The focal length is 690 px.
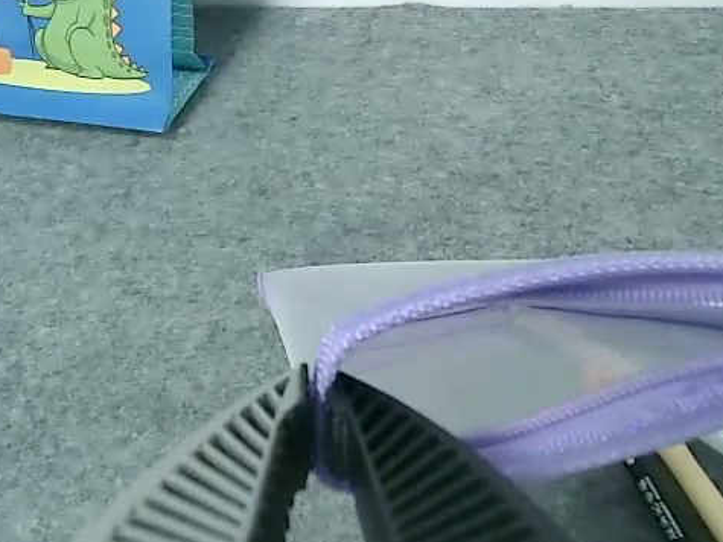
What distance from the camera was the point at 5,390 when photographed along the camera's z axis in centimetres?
33.1

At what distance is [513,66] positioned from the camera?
1.468 ft

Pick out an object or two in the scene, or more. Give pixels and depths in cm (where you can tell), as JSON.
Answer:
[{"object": "pouch", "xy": [566, 349]}, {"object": "dinosaur", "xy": [44, 11], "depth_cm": 42.9}]

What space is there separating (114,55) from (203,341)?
8.11 inches

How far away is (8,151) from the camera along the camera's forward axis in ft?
1.469

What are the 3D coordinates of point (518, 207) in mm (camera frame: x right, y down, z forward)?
(84, -34, 369)

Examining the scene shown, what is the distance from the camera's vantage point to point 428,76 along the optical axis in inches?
17.69

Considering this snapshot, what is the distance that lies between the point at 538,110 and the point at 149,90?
0.785ft

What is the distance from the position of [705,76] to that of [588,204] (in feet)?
0.436

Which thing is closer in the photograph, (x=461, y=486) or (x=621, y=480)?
(x=461, y=486)

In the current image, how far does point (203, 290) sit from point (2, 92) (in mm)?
218

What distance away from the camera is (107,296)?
362mm

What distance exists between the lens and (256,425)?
4.39 inches

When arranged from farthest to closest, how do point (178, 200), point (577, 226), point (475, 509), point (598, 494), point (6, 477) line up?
point (178, 200), point (577, 226), point (6, 477), point (598, 494), point (475, 509)

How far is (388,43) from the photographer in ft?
1.564

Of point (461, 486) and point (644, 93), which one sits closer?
point (461, 486)

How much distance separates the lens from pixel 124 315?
1.153 ft

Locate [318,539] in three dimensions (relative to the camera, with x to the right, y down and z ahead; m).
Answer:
(-0.017, 0.106, 0.271)
